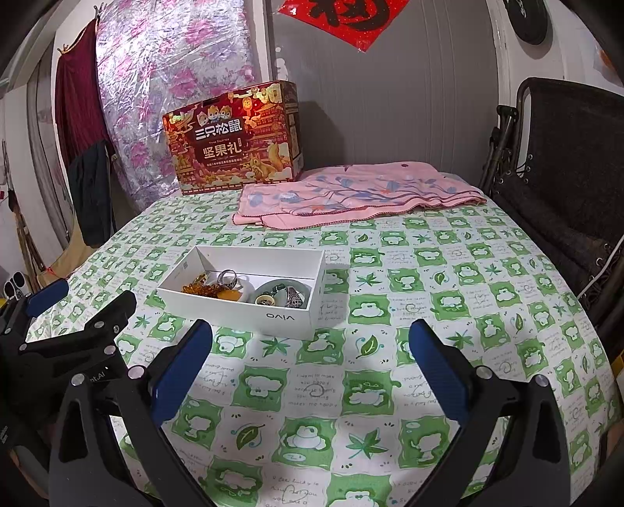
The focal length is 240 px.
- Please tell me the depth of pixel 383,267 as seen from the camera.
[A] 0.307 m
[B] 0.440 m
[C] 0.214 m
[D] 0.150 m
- A
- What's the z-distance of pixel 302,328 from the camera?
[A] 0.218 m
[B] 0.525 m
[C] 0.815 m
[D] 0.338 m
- A
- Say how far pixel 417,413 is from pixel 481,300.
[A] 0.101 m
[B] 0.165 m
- B
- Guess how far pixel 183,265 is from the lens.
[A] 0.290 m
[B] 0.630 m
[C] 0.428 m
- A
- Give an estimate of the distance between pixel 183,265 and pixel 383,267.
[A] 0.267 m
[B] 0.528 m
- A
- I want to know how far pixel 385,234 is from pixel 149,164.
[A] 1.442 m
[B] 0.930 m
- B
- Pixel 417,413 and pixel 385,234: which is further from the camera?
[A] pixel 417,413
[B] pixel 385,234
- B
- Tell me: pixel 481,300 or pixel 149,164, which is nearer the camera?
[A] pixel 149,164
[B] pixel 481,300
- B
